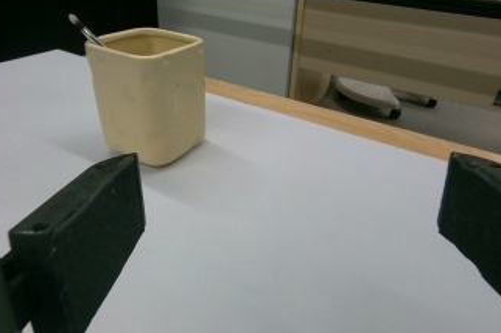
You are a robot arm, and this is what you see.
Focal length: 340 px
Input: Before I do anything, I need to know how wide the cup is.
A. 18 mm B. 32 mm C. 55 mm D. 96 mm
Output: D
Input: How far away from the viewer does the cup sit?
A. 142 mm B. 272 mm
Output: B
